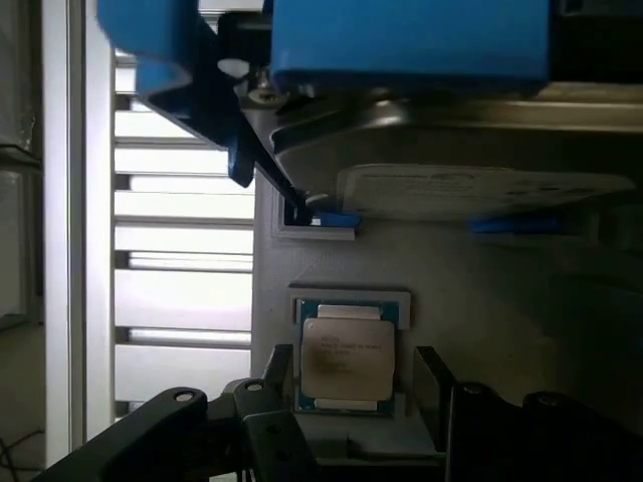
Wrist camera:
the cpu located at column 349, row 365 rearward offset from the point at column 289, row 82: 141 millimeters.
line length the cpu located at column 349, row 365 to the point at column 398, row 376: 29 millimeters.
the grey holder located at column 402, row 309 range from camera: 181 millimeters.
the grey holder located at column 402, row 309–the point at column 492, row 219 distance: 57 millimeters.
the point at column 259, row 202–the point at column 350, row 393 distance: 99 millimeters.
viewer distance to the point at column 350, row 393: 179 millimeters.
